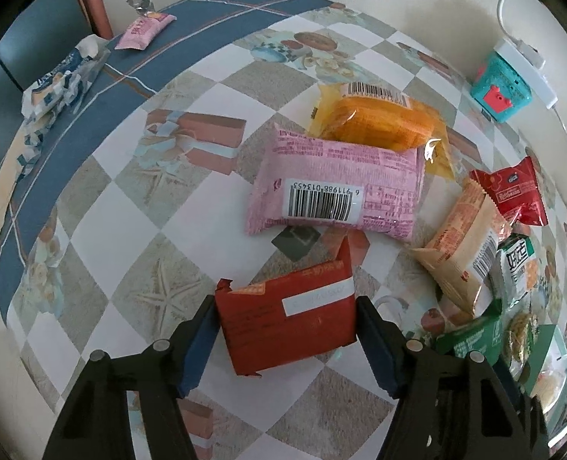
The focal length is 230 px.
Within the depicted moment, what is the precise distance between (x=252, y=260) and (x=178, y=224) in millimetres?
53

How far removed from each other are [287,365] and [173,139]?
0.174 m

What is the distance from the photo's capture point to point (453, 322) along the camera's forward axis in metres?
0.130

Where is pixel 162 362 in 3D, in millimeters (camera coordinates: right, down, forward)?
(-41, 44, 62)

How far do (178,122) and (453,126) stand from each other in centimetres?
26.6

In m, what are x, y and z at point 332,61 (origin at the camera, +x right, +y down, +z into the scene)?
(0.050, -0.175, 0.192)

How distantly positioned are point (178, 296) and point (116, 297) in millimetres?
48

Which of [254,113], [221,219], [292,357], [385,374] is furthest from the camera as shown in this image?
[254,113]

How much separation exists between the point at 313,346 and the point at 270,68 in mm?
225

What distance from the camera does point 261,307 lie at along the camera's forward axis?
0.319ft

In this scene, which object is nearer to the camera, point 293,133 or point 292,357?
point 292,357

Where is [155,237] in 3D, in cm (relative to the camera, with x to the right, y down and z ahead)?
(-8.2, 0.4, 13.3)

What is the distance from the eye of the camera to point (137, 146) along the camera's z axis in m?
0.151

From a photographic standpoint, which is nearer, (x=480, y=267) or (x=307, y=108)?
(x=480, y=267)

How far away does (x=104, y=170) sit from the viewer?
0.144 m

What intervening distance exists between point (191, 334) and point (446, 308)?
0.539 ft

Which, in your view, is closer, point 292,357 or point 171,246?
point 292,357

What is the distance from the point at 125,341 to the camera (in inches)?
4.45

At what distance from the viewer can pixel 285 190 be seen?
116mm

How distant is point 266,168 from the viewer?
12.8cm

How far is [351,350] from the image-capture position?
0.123 metres

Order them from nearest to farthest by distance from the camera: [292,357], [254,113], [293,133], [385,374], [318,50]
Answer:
[385,374], [292,357], [293,133], [254,113], [318,50]

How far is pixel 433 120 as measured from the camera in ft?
0.419
